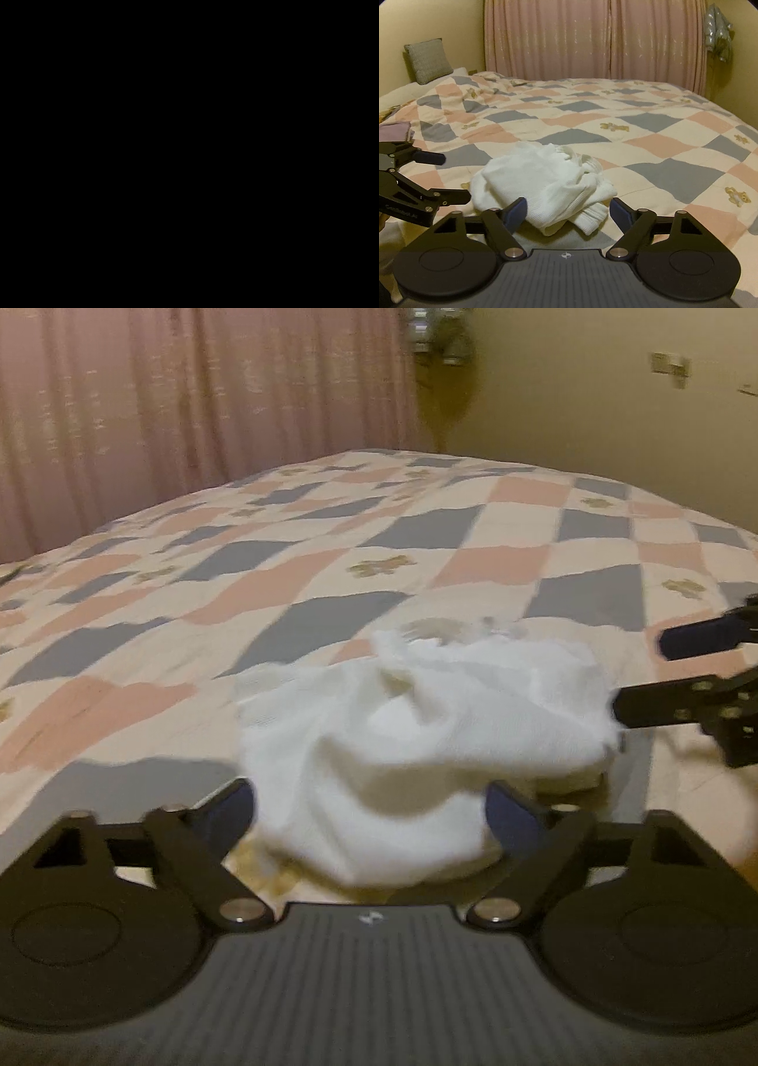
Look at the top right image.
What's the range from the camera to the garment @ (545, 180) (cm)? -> 21.7 cm
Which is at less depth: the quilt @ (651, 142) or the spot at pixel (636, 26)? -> The quilt @ (651, 142)
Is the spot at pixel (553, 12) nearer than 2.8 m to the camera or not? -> Yep
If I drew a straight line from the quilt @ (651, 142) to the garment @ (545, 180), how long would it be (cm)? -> 31.7 cm
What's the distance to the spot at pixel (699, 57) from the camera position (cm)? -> 138.0 cm
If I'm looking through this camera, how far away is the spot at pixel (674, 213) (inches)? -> 8.4 in
